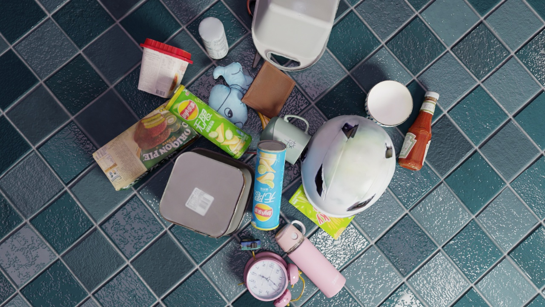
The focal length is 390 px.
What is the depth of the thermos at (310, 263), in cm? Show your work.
Opposite edges: (284, 226), (337, 293)
True span parallel to the image plane: about 21.4 cm
Span in pixels = sqrt((337 - 284)^2 + (293 - 226)^2) = 85 px
Distance = focal length * true span / span in pixels = 390 * 21.4 / 85 = 98.2 cm
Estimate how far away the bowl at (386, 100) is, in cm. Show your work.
Opposite edges: (364, 104), (413, 104)
True span parallel to the image plane: about 12.4 cm
Span in pixels = 413 - 364 = 49 px
Distance = focal length * true span / span in pixels = 390 * 12.4 / 49 = 98.7 cm
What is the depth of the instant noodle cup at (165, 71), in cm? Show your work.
Opposite edges: (140, 45), (192, 62)
True span parallel to the image plane: about 13.9 cm
Span in pixels = sqrt((192 - 140)^2 + (62 - 45)^2) = 55 px
Distance = focal length * true span / span in pixels = 390 * 13.9 / 55 = 98.6 cm
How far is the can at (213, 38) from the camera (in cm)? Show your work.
Opposite edges: (206, 17), (222, 58)
True span parallel to the image plane: about 10.7 cm
Span in pixels = sqrt((222 - 206)^2 + (58 - 17)^2) = 44 px
Distance = focal length * true span / span in pixels = 390 * 10.7 / 44 = 94.8 cm
